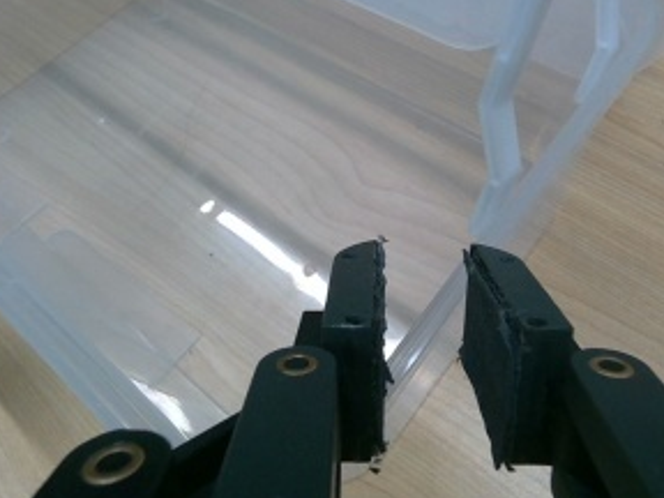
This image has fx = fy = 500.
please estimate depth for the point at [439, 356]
Depth: 0.199 metres.
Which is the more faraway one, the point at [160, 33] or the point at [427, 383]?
It would be the point at [160, 33].
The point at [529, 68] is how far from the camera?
About 0.267 metres.
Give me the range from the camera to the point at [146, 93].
Estimated at 0.305 metres.
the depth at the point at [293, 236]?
The point at [293, 236] sits about 0.239 metres away.
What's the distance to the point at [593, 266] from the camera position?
Looks like 0.206 metres.
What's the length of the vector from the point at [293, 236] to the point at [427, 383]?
About 0.092 metres apart.
